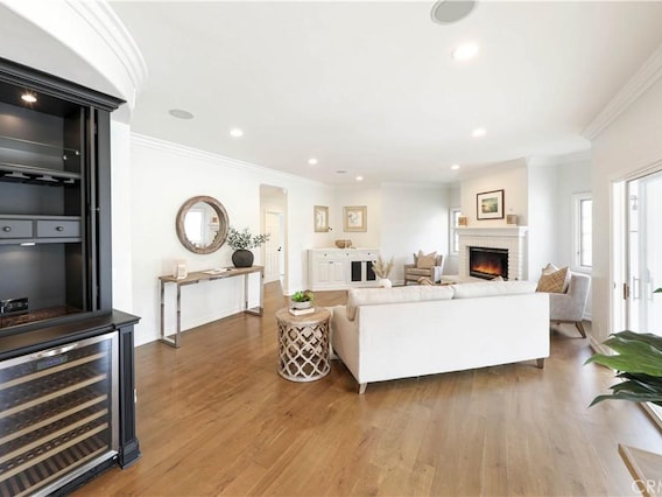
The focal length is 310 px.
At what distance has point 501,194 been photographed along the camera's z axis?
19.3 feet

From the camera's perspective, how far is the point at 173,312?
168 inches

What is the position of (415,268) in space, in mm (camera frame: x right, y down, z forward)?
(2016, 491, 7512)

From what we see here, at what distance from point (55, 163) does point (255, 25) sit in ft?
5.25

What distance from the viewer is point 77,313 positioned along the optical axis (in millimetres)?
1957

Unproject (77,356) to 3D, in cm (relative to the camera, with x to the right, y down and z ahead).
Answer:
(-139, 59, 172)

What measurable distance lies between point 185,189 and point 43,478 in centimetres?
353

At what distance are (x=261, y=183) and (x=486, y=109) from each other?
3981 millimetres

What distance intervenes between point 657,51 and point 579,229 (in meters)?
3.83

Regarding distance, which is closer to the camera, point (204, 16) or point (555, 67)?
point (204, 16)

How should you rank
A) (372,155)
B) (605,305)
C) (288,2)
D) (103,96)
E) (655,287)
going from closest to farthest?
1. (288,2)
2. (103,96)
3. (655,287)
4. (605,305)
5. (372,155)

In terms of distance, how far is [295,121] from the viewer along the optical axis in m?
3.35

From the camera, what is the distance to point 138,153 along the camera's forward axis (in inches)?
151

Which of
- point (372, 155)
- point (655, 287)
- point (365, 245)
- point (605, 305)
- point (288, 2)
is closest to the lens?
point (288, 2)

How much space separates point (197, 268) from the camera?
4632 millimetres

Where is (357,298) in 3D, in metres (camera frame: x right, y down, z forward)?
(0.23, 0.44, 2.78)

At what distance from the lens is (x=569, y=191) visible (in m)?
5.30

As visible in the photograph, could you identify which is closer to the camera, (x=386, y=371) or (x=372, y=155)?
(x=386, y=371)

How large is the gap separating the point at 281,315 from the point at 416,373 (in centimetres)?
136

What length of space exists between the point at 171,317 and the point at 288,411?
2.59 metres

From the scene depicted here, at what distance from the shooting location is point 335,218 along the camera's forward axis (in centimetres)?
817

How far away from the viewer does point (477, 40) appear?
6.35 feet

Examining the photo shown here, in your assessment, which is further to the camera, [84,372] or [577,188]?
[577,188]
